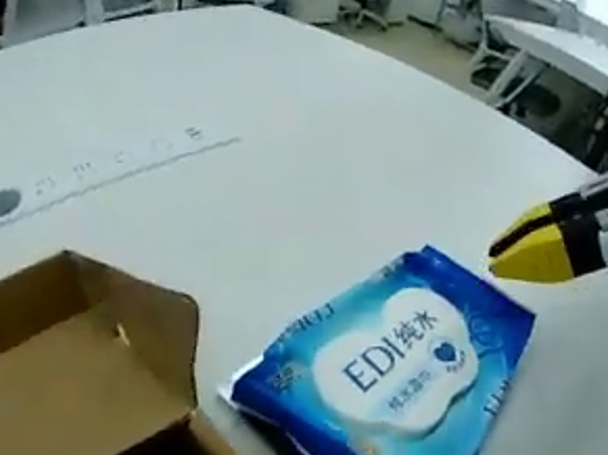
> Compare the spot at pixel x=230, y=170 with the pack near x=387, y=372: which one is closer to the camera?
The pack near x=387, y=372 is the nearer one.
> Compare the spot at pixel x=464, y=303 with the spot at pixel x=508, y=430: which one is closer to the camera?
The spot at pixel x=508, y=430 is the nearer one.
> Compare the spot at pixel x=97, y=368 with the spot at pixel x=504, y=328: which one is closer to the camera?
The spot at pixel x=97, y=368 is the nearer one.
> Compare the spot at pixel x=577, y=218 with the spot at pixel x=186, y=247: which one is closer to the camera?
The spot at pixel x=577, y=218 is the nearer one.
